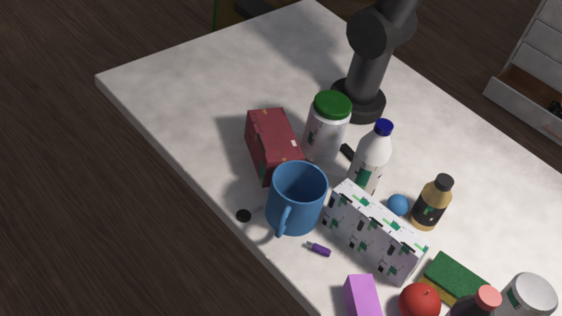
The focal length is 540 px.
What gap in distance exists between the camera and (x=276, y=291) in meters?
1.62

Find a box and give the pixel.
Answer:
(374, 232)

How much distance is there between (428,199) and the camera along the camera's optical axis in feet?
2.94

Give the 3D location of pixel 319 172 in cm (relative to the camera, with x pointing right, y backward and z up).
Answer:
(6.3, -88.7, -2.3)

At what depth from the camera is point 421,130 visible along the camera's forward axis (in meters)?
1.13

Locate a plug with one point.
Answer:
(347, 152)

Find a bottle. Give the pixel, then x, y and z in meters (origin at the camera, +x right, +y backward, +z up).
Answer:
(431, 202), at (0.250, -0.894, -0.074)

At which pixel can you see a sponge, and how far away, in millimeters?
(451, 278), 850 millimeters

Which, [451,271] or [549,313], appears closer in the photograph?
[549,313]

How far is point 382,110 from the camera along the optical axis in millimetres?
1112

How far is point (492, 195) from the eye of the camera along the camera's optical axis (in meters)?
1.03

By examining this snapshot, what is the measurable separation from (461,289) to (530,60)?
1.86 m

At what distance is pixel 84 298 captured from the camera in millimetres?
1510

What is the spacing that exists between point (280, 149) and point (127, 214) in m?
0.95

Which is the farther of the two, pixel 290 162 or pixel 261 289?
pixel 261 289

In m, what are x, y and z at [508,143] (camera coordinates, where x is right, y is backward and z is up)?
(0.483, -1.146, 0.031)

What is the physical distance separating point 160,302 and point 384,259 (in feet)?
2.91

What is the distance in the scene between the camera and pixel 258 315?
1.56m

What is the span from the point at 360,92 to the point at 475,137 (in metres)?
0.27

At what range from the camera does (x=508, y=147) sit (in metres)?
1.14

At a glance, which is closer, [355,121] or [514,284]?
[514,284]
